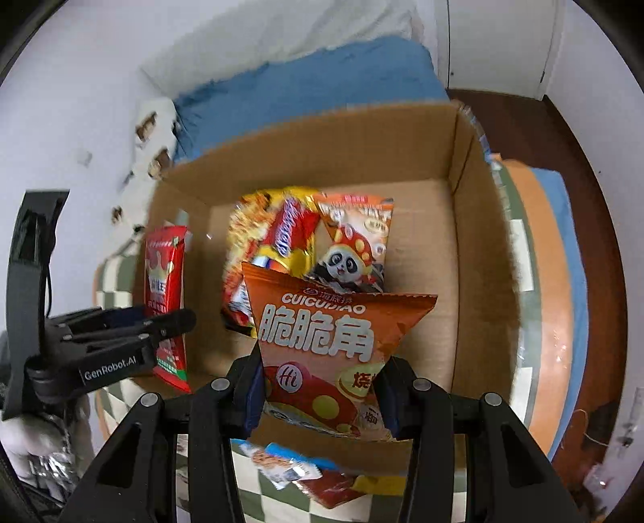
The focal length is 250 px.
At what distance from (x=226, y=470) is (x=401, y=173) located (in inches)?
10.09

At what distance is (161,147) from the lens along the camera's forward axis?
0.906m

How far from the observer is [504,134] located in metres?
0.976

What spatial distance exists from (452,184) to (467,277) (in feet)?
0.308

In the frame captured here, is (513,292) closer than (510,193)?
Yes

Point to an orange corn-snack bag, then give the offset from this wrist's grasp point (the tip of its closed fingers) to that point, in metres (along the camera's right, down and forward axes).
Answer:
(322,342), offset (-0.001, -0.012, -0.043)

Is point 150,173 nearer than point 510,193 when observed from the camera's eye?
No

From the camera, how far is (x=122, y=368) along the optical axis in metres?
0.089

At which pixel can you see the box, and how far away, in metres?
(479,249), 0.155 metres

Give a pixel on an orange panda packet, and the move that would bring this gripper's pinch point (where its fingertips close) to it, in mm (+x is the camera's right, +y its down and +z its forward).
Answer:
(354,241), offset (29, -64, 90)

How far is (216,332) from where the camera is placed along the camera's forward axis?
284 mm

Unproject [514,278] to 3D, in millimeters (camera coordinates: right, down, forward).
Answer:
(106, 3, 106)

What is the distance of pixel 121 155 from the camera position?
878 mm

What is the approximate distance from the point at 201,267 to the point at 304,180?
0.594 feet

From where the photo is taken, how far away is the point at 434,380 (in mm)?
196

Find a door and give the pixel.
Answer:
[499, 40]

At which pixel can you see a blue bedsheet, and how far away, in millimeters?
[314, 80], 820 millimeters

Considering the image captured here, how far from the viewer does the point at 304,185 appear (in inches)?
10.23

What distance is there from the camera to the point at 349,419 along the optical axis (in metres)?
0.083

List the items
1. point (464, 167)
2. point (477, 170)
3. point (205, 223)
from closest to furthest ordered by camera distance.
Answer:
1. point (477, 170)
2. point (464, 167)
3. point (205, 223)

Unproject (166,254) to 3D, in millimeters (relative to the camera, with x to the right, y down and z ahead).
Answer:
(-118, -14, 164)

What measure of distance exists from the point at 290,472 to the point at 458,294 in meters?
0.261
